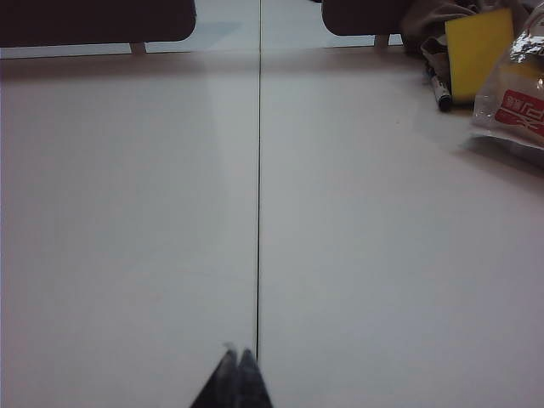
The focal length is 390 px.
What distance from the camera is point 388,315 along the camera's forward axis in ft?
0.76

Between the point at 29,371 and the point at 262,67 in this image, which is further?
the point at 262,67

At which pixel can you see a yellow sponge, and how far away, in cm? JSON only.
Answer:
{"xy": [478, 53], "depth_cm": 43.9}

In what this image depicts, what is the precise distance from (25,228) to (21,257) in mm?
34

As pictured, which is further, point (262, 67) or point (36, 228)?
point (262, 67)

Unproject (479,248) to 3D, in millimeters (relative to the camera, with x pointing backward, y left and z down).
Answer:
(-275, -144, 32)

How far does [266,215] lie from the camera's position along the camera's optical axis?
1.015ft

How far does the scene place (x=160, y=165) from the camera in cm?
37.2

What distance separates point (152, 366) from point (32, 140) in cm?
32.0

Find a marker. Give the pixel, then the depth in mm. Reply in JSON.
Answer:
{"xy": [441, 93], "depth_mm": 458}

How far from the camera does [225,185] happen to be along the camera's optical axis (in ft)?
1.12

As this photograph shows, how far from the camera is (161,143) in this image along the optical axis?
405 mm

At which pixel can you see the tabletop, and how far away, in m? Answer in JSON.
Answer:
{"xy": [259, 195], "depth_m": 0.331}

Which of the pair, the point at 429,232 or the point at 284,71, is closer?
the point at 429,232

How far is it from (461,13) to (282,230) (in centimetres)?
42.4

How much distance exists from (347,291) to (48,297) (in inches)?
7.56

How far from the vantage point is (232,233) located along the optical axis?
293 mm

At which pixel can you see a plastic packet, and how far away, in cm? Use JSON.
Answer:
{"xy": [514, 97], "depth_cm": 34.5}

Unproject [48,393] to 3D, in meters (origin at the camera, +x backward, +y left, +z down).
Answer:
(-0.200, 0.118, 0.099)

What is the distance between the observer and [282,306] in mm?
239

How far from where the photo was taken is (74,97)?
0.50 meters
